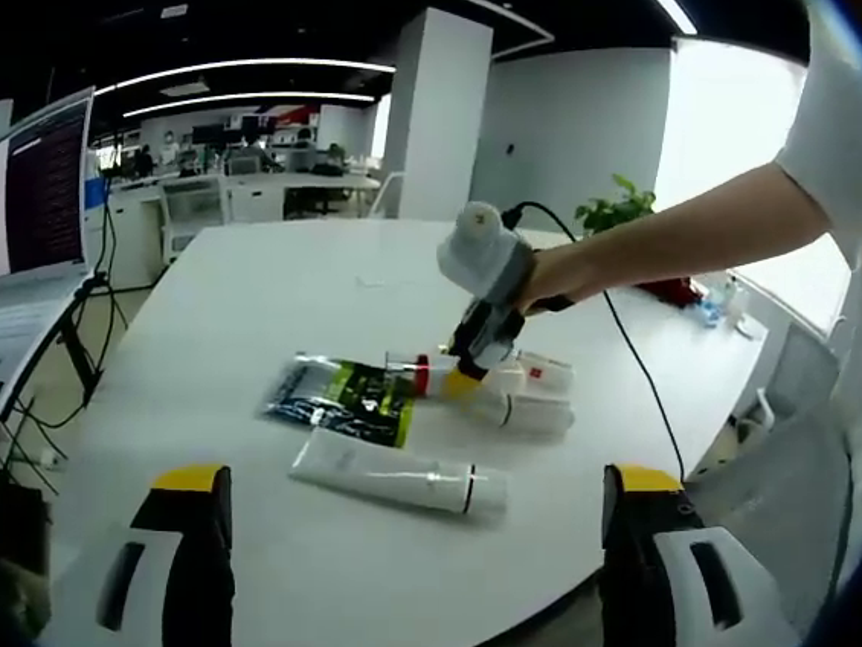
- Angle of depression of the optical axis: 29°
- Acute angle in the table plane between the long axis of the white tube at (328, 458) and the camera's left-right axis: 10°
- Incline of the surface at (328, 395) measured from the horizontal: 2°
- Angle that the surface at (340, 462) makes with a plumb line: 72°
